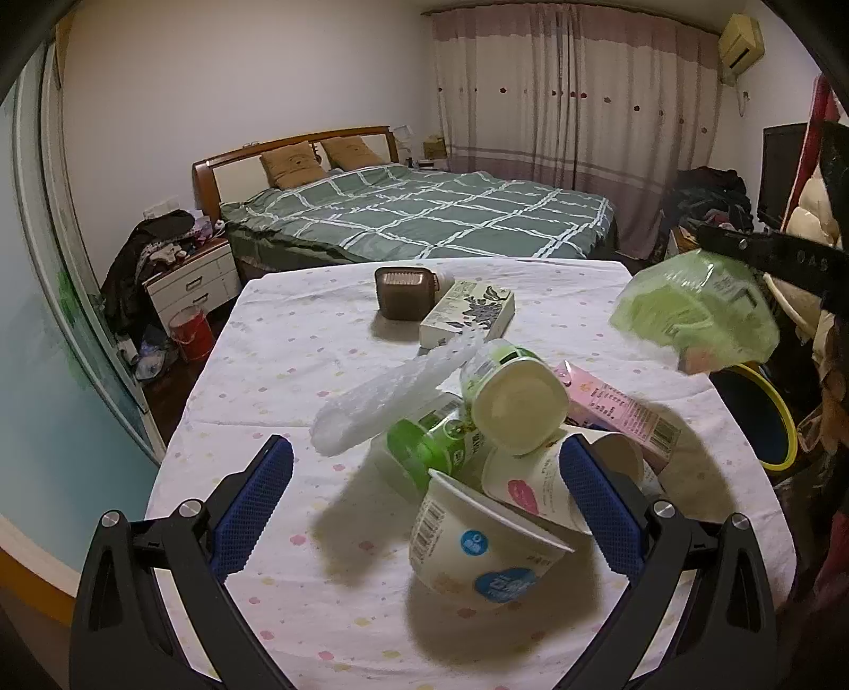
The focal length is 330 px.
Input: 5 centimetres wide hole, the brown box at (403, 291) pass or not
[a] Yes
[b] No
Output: [b]
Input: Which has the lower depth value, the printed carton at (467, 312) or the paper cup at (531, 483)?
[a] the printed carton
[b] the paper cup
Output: [b]
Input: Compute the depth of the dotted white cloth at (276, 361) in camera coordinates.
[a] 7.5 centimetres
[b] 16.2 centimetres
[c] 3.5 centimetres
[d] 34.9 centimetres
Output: [d]
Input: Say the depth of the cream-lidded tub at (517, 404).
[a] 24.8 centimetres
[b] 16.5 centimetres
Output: [b]
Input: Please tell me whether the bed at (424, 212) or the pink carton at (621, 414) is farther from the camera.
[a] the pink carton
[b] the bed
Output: [b]
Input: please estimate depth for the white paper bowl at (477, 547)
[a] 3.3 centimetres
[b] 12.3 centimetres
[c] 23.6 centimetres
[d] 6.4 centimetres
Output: [b]
